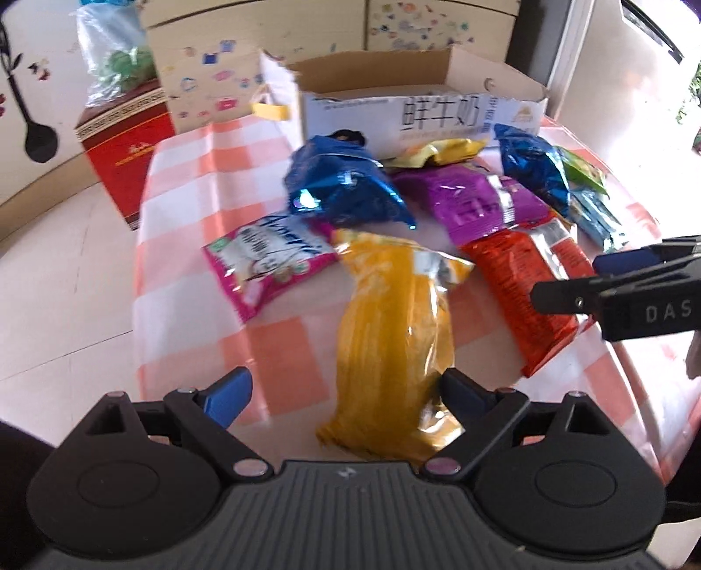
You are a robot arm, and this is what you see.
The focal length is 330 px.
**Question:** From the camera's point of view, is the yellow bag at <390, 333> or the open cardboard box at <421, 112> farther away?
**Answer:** the open cardboard box

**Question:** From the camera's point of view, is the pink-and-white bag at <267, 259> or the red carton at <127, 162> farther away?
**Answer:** the red carton

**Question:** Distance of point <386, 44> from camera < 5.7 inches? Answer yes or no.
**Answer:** no

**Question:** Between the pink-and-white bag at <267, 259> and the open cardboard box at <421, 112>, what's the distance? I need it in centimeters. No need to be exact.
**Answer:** roughly 18 centimeters

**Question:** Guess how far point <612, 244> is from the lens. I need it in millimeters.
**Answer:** roughly 224 millimeters

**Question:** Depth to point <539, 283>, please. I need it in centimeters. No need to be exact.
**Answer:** roughly 16 centimeters

